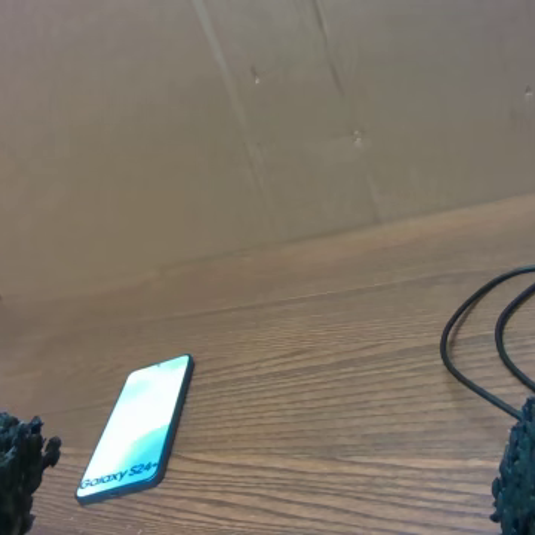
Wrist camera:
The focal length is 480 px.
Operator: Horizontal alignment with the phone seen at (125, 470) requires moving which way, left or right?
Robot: left
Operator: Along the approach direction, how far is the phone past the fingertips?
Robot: about 20.7 cm
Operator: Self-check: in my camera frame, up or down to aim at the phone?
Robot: down
